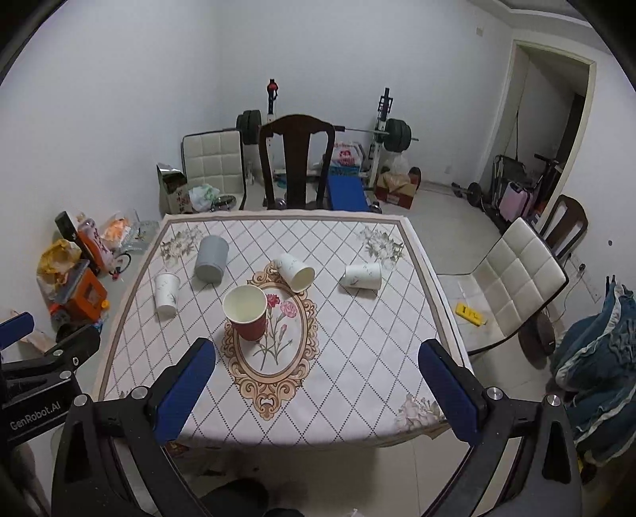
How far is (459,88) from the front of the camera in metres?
1.707

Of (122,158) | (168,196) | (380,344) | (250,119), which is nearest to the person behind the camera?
(380,344)

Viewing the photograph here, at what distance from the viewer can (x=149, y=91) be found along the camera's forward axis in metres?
0.754

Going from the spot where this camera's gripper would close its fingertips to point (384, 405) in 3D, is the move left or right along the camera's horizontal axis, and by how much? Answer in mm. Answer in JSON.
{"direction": "right", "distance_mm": 140}

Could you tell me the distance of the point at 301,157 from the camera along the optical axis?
129.0cm

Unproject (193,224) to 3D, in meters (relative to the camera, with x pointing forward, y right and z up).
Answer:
(0.779, -0.430, 0.162)

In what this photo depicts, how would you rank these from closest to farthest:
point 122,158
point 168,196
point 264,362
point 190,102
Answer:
1. point 264,362
2. point 122,158
3. point 168,196
4. point 190,102

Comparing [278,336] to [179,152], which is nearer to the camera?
[278,336]

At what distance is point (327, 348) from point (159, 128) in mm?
1349

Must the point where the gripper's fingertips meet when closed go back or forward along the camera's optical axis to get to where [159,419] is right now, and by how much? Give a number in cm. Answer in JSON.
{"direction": "back", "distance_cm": 6.7}

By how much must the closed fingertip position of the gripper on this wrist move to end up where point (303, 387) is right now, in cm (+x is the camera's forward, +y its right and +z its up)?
(32.5, -2.6, -20.0)

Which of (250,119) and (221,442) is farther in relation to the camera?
(250,119)

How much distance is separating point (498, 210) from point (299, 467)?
10.412 ft

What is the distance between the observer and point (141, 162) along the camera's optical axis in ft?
2.900

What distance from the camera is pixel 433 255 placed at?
5.994 ft

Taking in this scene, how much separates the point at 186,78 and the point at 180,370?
1.777m

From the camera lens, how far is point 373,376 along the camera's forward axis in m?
0.476

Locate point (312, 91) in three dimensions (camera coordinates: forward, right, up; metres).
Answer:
(1.824, -0.028, 1.650)

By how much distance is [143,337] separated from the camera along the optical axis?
1.592 ft

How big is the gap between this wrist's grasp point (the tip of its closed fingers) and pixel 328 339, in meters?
0.421

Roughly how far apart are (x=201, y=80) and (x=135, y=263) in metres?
1.535

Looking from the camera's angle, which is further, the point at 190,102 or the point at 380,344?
the point at 190,102

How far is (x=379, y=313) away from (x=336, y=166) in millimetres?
1837

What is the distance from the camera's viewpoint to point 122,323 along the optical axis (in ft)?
1.640

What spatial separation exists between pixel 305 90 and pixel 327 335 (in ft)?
7.235

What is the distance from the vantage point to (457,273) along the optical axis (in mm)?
1716

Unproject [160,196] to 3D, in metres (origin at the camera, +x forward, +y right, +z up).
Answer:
(1.124, -0.866, 0.410)
